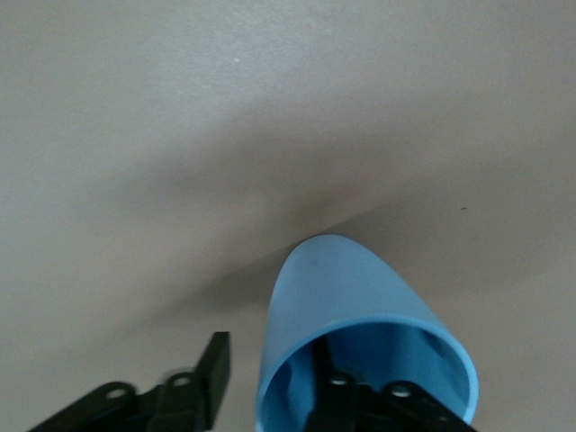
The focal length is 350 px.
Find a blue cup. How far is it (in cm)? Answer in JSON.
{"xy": [337, 292], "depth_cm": 14.3}
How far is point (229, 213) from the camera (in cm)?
21.3
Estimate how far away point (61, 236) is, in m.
0.211
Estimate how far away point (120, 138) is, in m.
0.195
